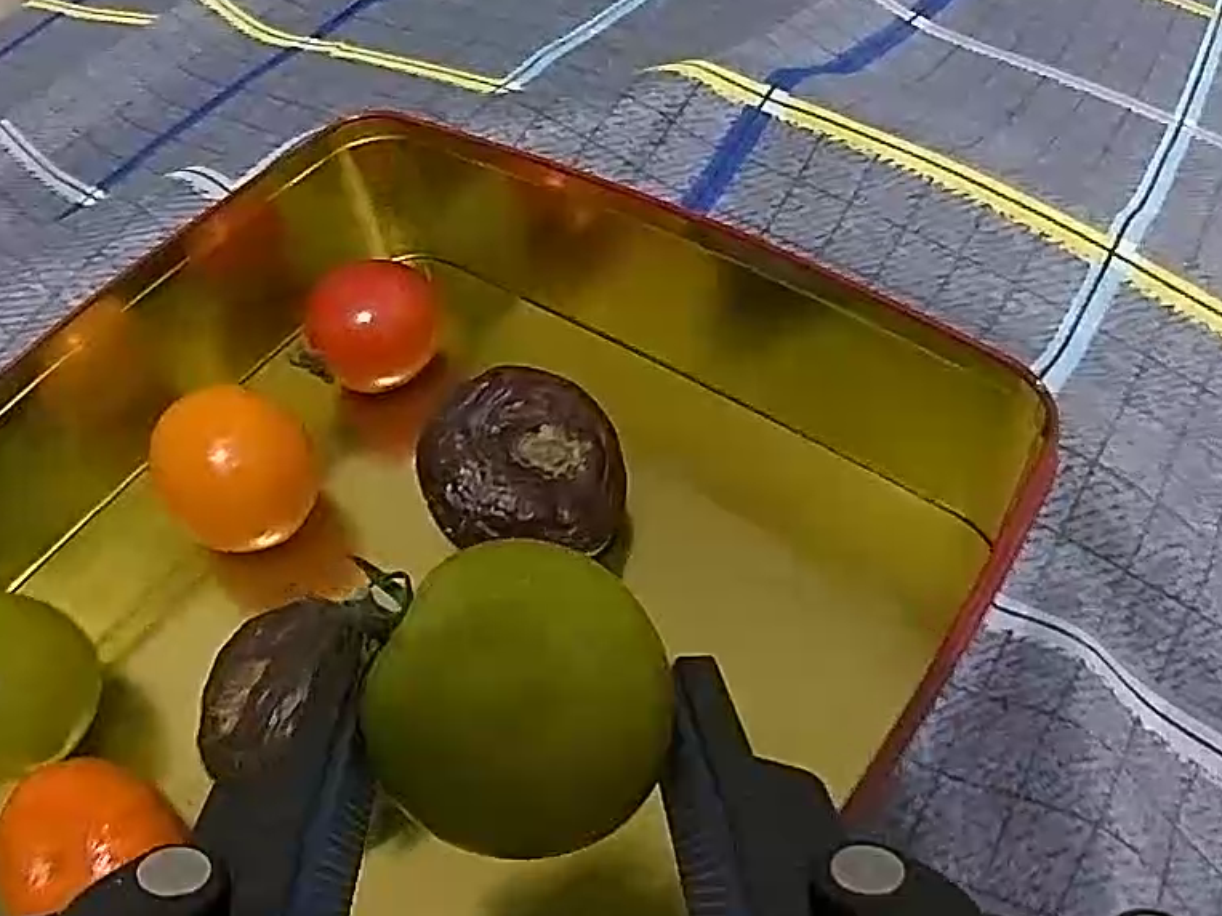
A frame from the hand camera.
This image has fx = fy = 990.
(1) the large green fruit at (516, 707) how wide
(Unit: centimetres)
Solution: approx. 3.3 cm
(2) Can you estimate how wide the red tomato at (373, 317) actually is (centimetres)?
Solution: approx. 3.0 cm
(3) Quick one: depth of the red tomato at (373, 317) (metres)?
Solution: approx. 0.217 m
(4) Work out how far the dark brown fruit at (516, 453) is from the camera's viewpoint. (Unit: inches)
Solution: approx. 7.2 in
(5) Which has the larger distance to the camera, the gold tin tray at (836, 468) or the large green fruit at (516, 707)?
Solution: the gold tin tray
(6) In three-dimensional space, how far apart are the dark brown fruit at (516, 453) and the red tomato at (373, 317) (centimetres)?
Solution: approx. 5.5 cm
